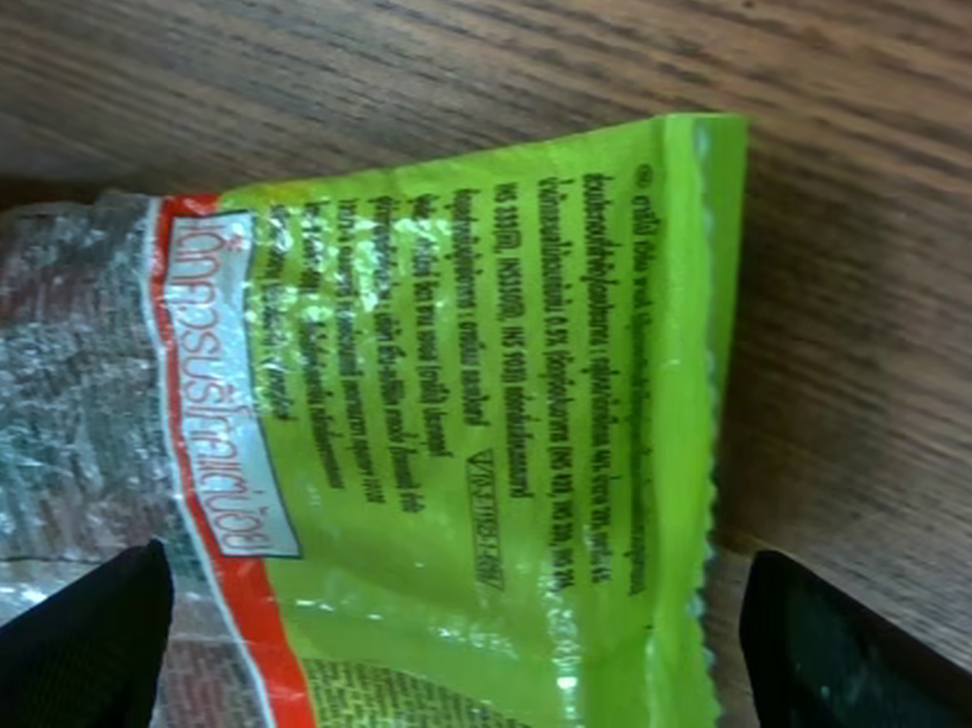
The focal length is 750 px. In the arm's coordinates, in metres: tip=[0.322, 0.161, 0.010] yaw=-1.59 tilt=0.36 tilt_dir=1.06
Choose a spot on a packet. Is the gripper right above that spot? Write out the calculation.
Packet: pixel (358, 381)
Where the gripper would land: (455, 583)
Offset right in the picture ~ -0.012 m
Offset up in the picture ~ 0.027 m
Picture right, in the arm's axes = (cos(yaw), sin(yaw)) = (cos(-1.59), sin(-1.59)) = (-0.019, -1.000)
Picture up, in the arm's axes = (-sin(yaw), cos(yaw)) = (1.000, -0.019)
Move = offset right * picture right + offset up * picture up = -0.012 * (-0.019, -1.000) + 0.027 * (1.000, -0.019) = (0.027, 0.011) m
Target = tip + move = (0.322, 0.161) + (0.027, 0.011) = (0.349, 0.172) m
Distance to move = sqrt(0.027**2 + 0.011**2) = 0.029 m
Lined up (within 0.02 m)? 0.029 >= 0.02, so no
